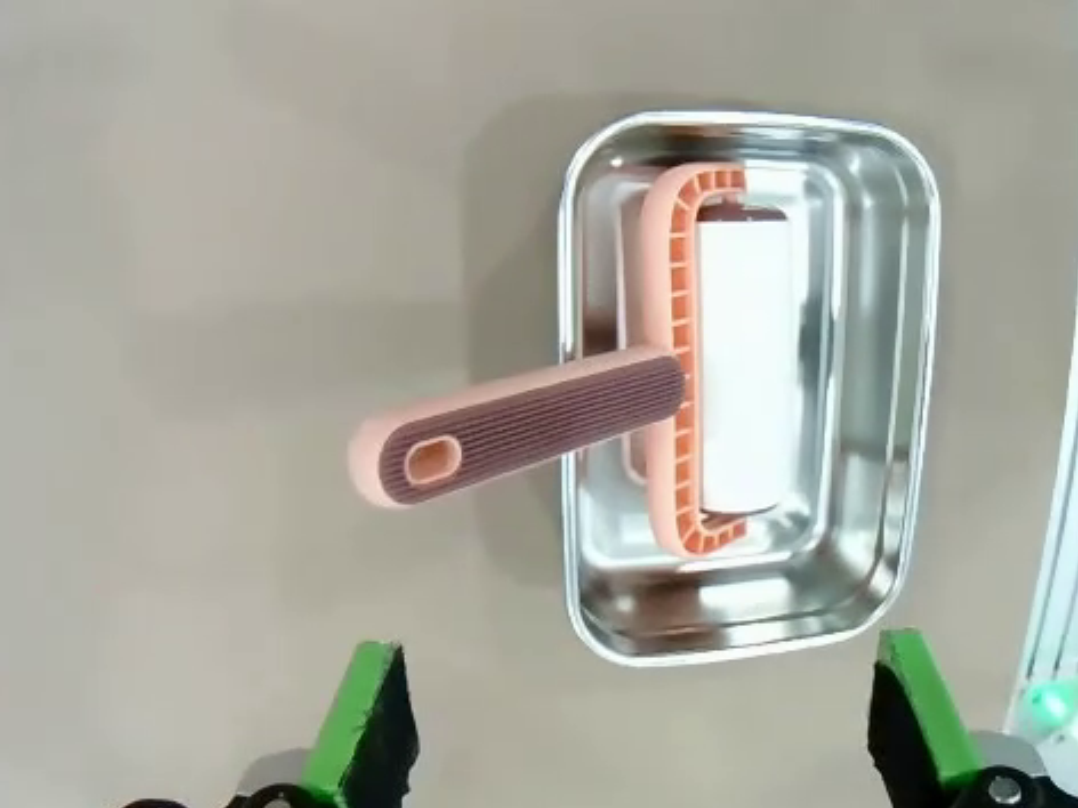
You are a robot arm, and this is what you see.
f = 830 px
(1) Determine the physical width of the roller handle at column 519, row 427. [centimeters]
Solution: approx. 2.4 centimeters
(2) Given the roller handle at column 519, row 427 and the pan at column 905, row 325, return the one closer to the camera.
Solution: the roller handle
(3) dist the roller handle at column 519, row 427 to the pan at column 905, row 325? [centimeters]
Solution: approx. 14.7 centimeters
